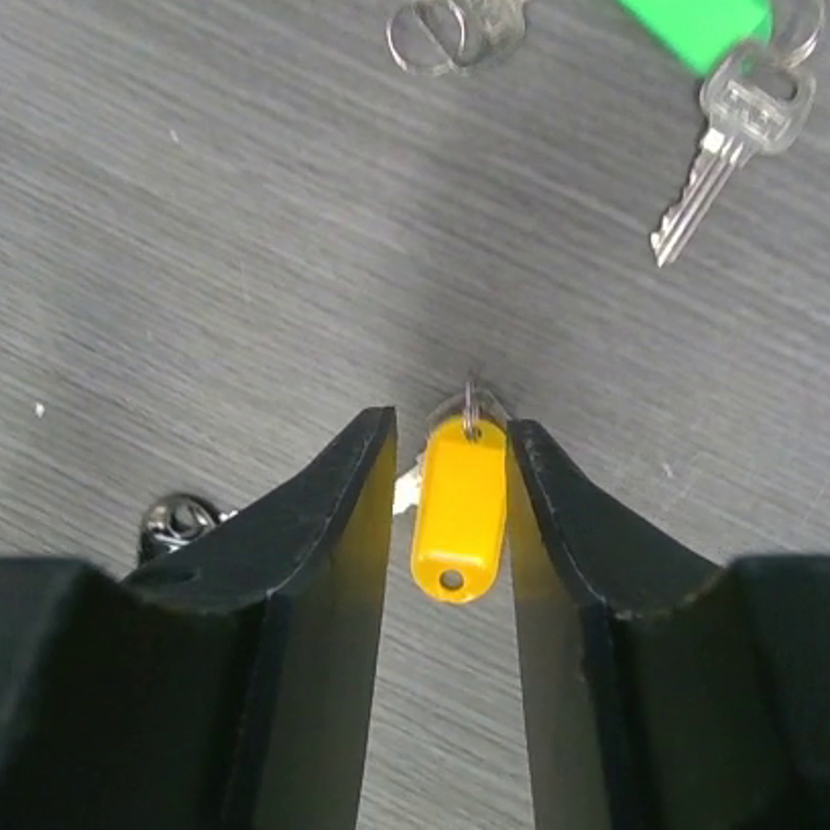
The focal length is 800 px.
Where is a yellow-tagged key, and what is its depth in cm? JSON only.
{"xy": [464, 475], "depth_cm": 19.4}
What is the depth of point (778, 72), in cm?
17.9
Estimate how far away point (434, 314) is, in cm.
19.3
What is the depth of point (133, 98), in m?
0.191
